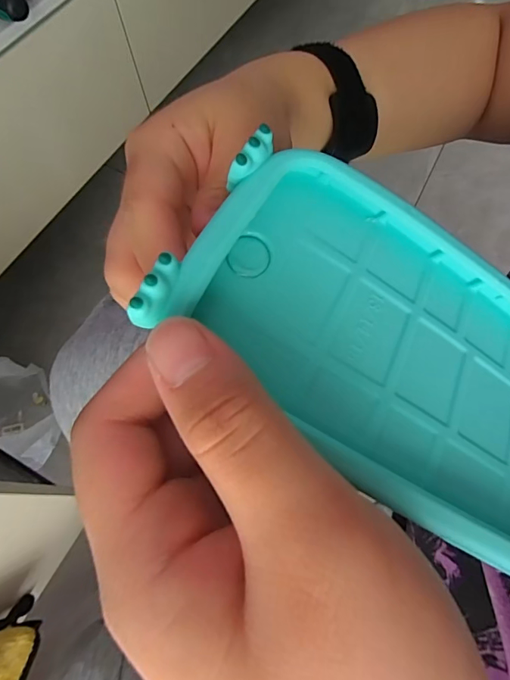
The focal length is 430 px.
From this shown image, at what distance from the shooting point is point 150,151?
0.466ft

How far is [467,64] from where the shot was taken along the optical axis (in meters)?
0.247

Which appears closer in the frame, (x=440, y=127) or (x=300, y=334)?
(x=300, y=334)

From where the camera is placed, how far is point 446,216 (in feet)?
2.860

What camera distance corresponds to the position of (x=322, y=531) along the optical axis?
79mm

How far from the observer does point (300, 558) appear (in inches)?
3.07

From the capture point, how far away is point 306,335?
0.394ft

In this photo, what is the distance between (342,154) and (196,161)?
0.113 m

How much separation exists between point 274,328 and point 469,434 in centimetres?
6.7

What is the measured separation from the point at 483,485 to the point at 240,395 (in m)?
0.084

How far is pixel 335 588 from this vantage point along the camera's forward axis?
0.076 metres

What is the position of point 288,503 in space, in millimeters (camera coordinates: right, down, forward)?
(6, 28, 80)

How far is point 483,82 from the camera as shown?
0.254m

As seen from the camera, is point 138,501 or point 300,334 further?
point 300,334

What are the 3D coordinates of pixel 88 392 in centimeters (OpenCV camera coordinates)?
(-10.3, 2.9, 27.9)

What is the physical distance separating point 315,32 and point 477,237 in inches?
33.55

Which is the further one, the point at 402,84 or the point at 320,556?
the point at 402,84

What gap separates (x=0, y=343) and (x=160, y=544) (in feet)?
2.931

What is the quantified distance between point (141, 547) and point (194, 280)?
5.7 centimetres

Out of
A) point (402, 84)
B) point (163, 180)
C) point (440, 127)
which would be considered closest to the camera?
point (163, 180)

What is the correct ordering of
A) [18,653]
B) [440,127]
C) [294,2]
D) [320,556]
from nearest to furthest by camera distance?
[320,556]
[440,127]
[18,653]
[294,2]

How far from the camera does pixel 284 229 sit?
123 millimetres

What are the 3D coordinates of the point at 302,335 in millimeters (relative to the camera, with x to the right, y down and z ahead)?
(14, -3, 120)
